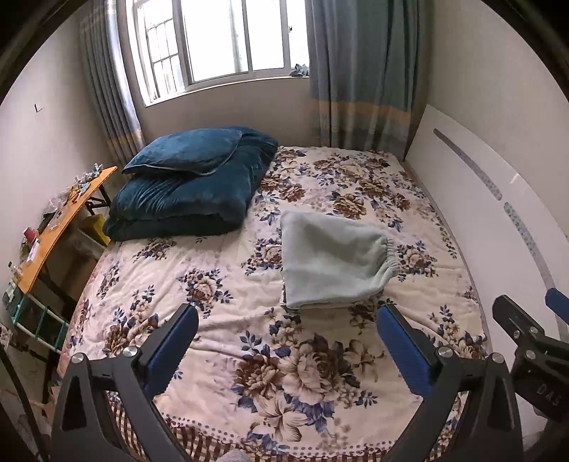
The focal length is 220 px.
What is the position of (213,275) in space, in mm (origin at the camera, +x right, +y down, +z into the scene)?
(-268, 125, 768)

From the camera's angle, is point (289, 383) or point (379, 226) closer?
point (289, 383)

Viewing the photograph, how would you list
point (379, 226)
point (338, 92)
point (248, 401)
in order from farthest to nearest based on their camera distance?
1. point (338, 92)
2. point (379, 226)
3. point (248, 401)

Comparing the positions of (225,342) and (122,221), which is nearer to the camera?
(225,342)

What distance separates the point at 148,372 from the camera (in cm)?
6.7

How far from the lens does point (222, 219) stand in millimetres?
873

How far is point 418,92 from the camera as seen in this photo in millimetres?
1043

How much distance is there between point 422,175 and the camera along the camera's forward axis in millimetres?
1168

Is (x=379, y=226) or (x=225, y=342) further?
(x=379, y=226)

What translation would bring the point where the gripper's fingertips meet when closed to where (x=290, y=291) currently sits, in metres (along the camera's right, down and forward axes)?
(0.012, 0.088, 0.390)

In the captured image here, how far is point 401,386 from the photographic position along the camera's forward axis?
18.21 inches

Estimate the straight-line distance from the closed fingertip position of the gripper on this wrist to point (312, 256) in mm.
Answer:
420

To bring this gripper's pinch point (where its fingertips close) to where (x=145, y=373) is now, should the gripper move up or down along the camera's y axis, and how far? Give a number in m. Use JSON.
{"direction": "down", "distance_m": 0.022}

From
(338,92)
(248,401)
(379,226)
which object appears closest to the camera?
(248,401)

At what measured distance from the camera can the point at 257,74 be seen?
4.183ft

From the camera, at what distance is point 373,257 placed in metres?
0.528

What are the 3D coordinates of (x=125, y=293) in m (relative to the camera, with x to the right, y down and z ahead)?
(-0.667, 0.214, 0.706)

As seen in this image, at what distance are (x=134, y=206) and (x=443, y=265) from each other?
141.0 centimetres

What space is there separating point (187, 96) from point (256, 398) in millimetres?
1900

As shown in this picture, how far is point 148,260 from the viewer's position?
2.685 feet

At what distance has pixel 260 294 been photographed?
2.329 ft

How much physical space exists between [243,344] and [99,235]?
5.292ft

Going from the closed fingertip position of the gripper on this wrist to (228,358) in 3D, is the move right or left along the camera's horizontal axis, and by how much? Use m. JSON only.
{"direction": "left", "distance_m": 0.168}

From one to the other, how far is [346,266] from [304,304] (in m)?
0.140

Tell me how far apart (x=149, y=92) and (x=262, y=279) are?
6.327ft

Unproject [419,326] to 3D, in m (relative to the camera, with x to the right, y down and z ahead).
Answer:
(0.442, 0.279, 0.581)

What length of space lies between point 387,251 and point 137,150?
2.077m
